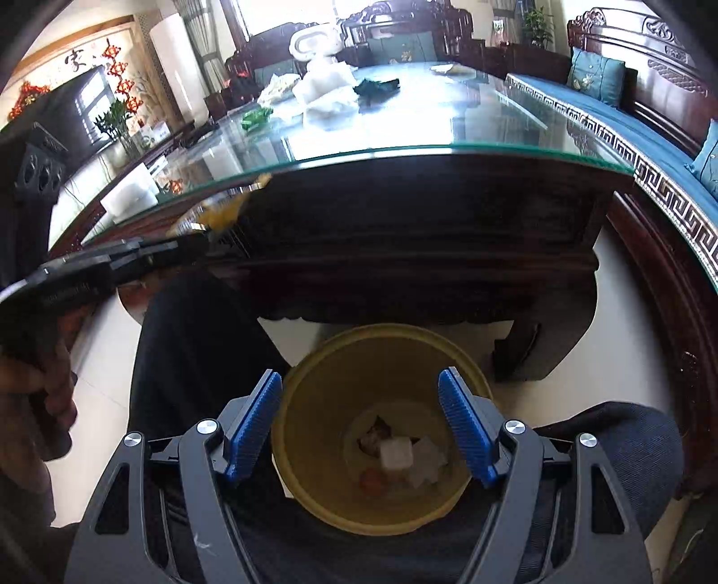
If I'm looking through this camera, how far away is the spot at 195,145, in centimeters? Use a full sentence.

In this image, the depth of the spot at 195,145 is roughly 53.0cm.

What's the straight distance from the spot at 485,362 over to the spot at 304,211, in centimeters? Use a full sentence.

The spot at 485,362 and the spot at 304,211 are 51.7cm apart.

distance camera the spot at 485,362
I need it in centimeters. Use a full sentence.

The spot at 485,362 sits 57.9cm from the camera.

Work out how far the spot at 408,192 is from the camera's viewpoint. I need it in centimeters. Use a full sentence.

The spot at 408,192 has a depth from the camera of 24.9cm.

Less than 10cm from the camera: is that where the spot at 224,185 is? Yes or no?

no

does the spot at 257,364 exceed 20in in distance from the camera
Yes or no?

no

